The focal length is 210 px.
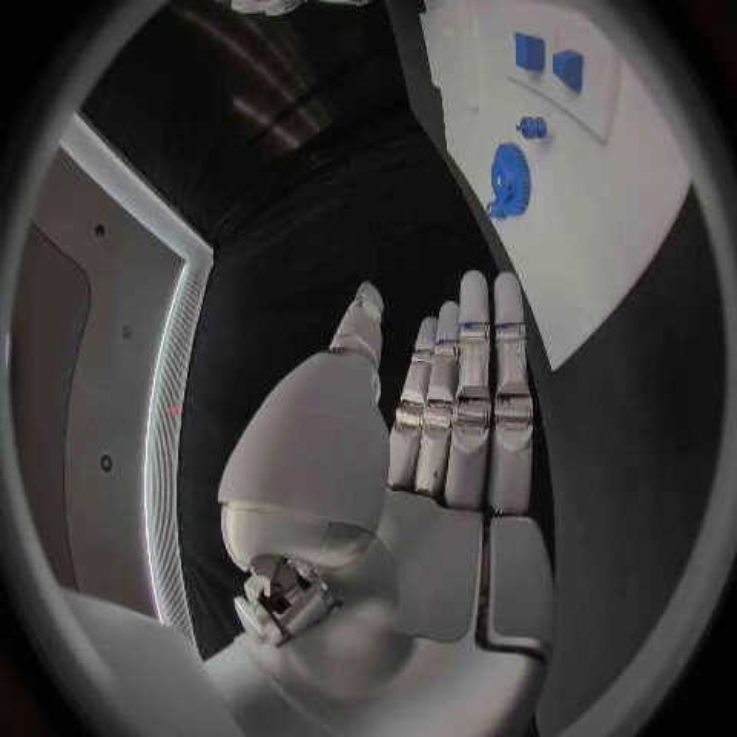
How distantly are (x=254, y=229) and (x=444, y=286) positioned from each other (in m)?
1.486

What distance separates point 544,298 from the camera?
0.532 feet

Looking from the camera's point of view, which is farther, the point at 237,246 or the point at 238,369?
the point at 237,246

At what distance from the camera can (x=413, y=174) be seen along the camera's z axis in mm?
909

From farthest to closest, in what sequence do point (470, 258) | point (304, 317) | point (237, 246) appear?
point (237, 246), point (304, 317), point (470, 258)

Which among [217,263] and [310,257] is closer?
[310,257]

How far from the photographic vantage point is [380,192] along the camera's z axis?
0.952 metres

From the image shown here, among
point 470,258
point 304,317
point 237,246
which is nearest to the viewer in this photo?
point 470,258

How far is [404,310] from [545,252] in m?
0.638

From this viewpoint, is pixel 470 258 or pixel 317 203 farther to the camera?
pixel 317 203

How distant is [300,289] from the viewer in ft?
3.248

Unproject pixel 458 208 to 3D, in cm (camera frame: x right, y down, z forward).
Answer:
(39.2, -58.3, 78.3)

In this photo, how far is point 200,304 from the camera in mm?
1442

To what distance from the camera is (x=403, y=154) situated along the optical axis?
3.193 ft

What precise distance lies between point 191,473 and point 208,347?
0.736 metres

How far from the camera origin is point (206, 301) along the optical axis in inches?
55.77

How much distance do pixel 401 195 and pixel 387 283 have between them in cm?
43.2

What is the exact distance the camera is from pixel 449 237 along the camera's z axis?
769 millimetres

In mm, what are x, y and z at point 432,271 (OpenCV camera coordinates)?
(240, -312, 766)

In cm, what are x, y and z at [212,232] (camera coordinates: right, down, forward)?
(-151.8, -105.3, 148.7)

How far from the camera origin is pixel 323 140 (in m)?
1.076

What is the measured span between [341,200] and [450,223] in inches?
24.98

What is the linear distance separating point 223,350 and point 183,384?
56.2 centimetres
